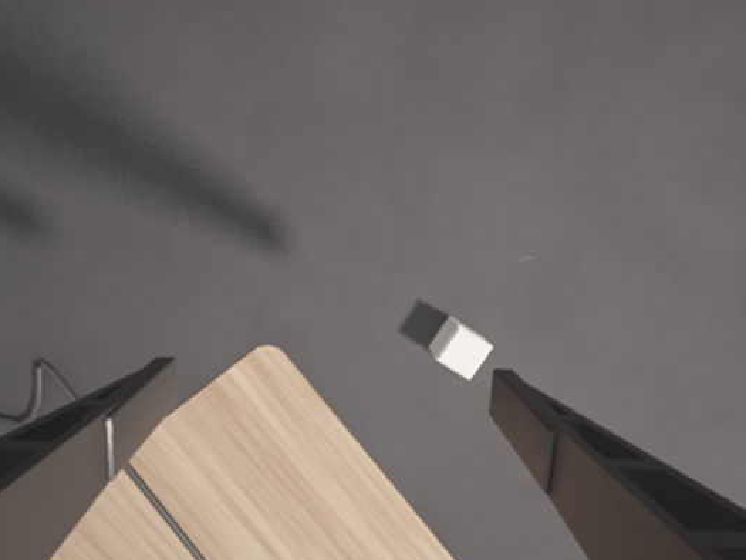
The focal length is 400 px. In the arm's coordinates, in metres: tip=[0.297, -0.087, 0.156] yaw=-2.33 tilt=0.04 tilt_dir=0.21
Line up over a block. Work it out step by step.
Block: pixel (459, 347)
Going straight down, the gripper lands at: (342, 315)
Error right in the picture ≈ 0.056 m
Error up in the picture ≈ -0.007 m
Picture right, in the arm's axes = (cos(yaw), sin(yaw)) = (cos(-2.33), sin(-2.33)) = (-0.688, -0.725)
Picture up, in the arm's axes = (-sin(yaw), cos(yaw)) = (0.725, -0.688)
Move = error right × picture right + error up × picture up = 0.056 × (-0.688, -0.725) + (-0.007) × (0.725, -0.688) = (-0.044, -0.036) m
New position = tip + move = (0.297, -0.087) + (-0.044, -0.036) = (0.253, -0.123) m
Length of the move = √((-0.044)² + (-0.036)²) = 0.057 m
Lined up before the move (within 0.02 m)? 0.057 ≥ 0.02, so no
